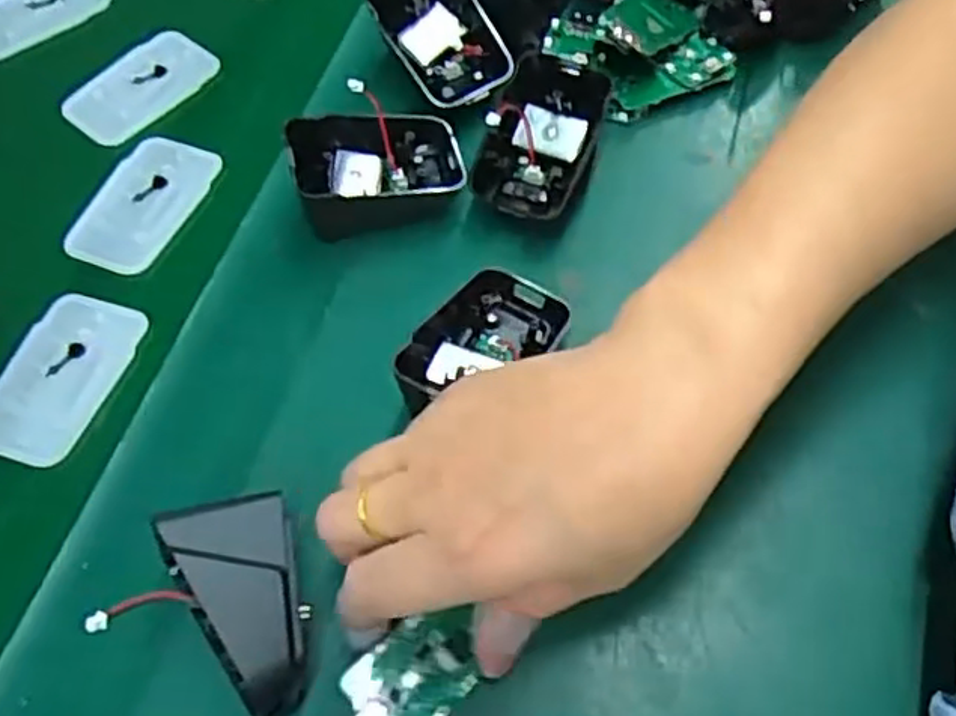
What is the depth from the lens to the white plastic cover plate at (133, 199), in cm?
38.6
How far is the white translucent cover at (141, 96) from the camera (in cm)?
42.0
